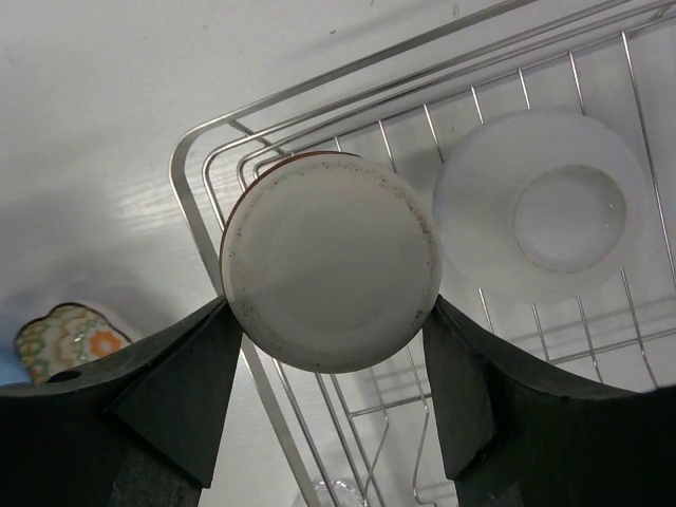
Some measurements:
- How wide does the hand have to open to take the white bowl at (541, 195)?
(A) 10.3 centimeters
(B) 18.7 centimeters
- A
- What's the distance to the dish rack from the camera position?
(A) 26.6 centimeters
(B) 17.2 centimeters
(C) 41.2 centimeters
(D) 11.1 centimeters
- A
